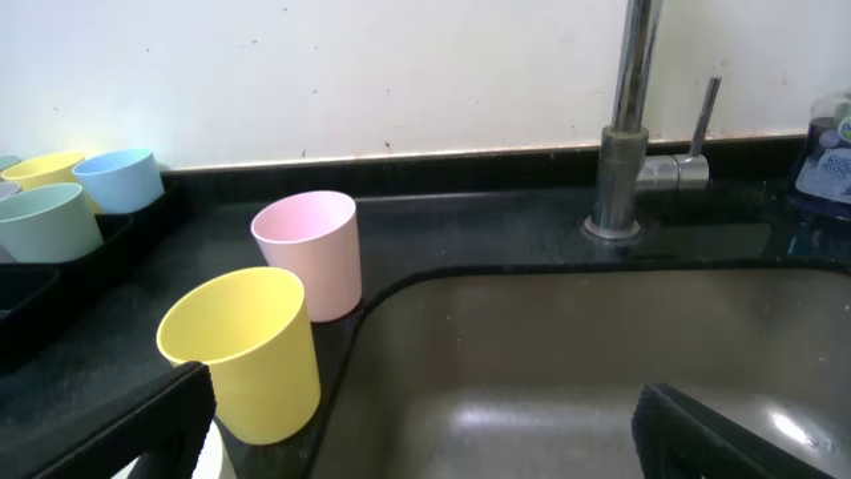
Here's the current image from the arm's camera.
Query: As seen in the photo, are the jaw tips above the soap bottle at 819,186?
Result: No.
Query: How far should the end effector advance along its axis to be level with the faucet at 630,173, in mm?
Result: 273 mm ahead.
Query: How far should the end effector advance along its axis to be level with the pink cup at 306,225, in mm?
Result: 217 mm ahead.
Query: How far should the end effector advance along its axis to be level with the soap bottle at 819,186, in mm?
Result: 294 mm ahead.
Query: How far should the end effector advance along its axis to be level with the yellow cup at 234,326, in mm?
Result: 116 mm ahead.
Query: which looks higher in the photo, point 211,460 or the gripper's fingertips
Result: In the photo, the gripper's fingertips appear higher than point 211,460.
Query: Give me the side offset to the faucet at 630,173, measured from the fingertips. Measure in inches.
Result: Something like 6.0 in to the right.
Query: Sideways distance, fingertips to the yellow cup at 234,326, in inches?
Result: Best guess: 4.9 in to the left.
